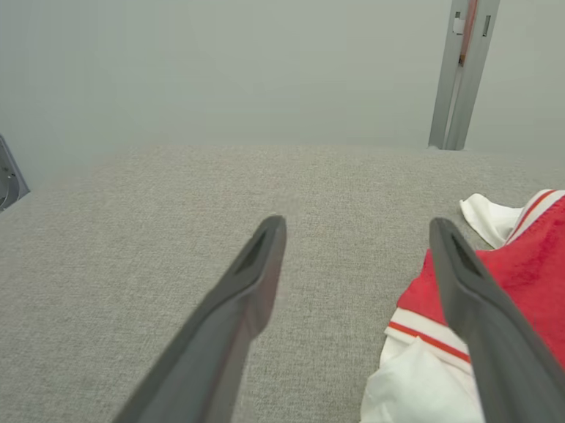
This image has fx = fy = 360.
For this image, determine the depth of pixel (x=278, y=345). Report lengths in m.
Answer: 0.214 meters from the camera.
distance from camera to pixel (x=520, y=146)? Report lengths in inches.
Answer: 26.7 inches from the camera.
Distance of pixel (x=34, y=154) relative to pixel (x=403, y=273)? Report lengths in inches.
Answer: I'd say 38.0 inches.
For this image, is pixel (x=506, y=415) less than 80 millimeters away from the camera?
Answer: Yes
